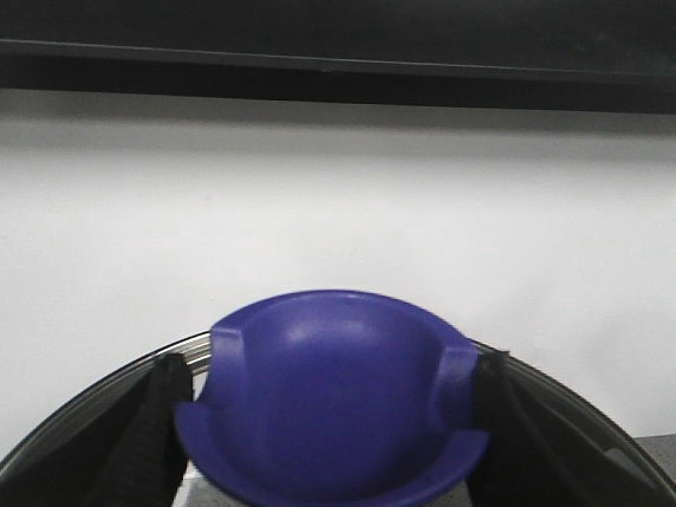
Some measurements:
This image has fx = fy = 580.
### Can you tell how far point x=508, y=184 is from the camera, in m?
0.420

### Point x=499, y=476 from point x=409, y=234, distance, in m?
0.327

### For this image, is point x=227, y=231 less than 0.8 m away from the camera?
yep

### Work out how much farther point x=409, y=234 lies from the camera than point x=615, y=498 does. Report lengths in m.
0.346

### Next, the distance between point x=615, y=498 and point x=374, y=132. Report lengths in m.
0.329

